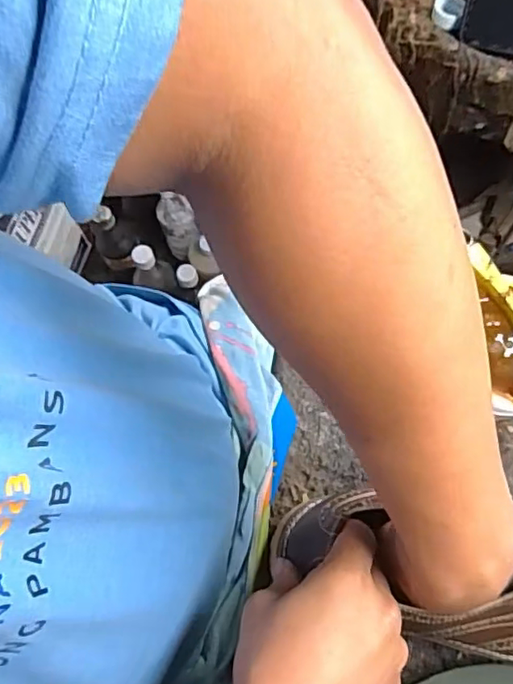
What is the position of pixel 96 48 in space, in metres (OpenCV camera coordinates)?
(-0.036, -0.064, 0.143)

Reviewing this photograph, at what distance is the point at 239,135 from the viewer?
0.172 meters

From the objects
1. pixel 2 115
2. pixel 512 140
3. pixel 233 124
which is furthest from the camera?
pixel 512 140

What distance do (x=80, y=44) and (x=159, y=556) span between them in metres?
0.218

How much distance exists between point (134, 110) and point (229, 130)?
27mm

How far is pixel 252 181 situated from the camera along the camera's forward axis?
0.176 m

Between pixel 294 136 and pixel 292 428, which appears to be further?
pixel 292 428

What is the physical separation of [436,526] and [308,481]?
0.637 ft

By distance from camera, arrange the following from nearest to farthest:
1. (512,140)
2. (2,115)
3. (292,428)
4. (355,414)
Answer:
(2,115) < (355,414) < (292,428) < (512,140)

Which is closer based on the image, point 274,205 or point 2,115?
point 2,115

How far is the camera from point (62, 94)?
0.144 meters

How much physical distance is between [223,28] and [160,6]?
0.020m

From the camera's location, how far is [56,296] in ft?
0.865

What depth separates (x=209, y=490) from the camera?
1.084 feet

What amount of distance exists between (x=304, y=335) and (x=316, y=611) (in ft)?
0.466

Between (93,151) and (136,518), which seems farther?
(136,518)

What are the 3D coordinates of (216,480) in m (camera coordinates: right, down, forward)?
(-0.024, 0.086, 0.343)

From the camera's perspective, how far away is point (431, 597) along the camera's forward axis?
27.8 cm

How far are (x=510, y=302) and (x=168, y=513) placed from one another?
0.927 ft

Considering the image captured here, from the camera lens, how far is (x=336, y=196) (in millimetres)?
178

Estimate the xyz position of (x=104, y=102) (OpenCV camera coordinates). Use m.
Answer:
(-0.036, -0.056, 0.151)

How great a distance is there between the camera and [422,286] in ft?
0.632

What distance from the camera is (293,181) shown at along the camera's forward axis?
0.574 ft
